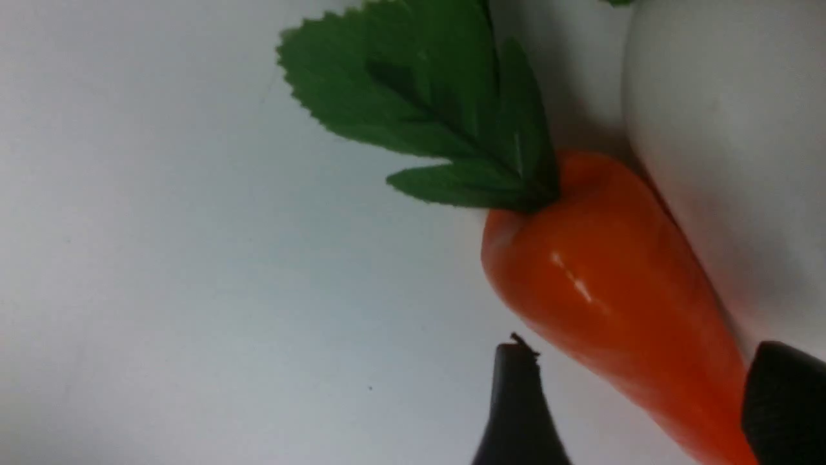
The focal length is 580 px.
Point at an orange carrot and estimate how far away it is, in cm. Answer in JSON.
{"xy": [600, 283], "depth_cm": 12.3}
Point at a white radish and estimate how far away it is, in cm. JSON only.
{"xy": [723, 161], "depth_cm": 12.0}
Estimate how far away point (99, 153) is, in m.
0.140
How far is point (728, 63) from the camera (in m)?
0.115
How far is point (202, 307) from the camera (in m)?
0.156
